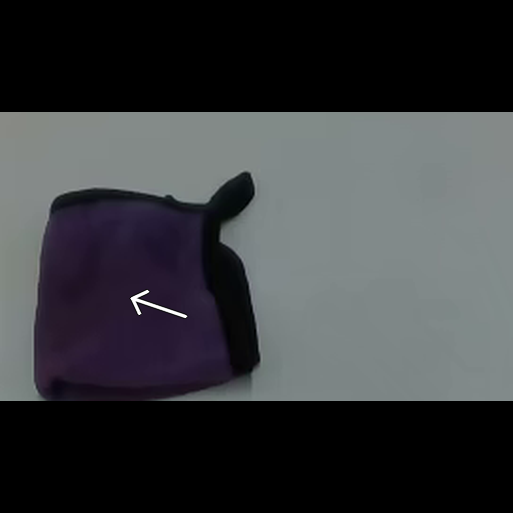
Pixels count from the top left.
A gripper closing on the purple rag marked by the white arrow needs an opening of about 0.107 m.
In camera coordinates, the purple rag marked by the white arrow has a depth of 0.576 m.
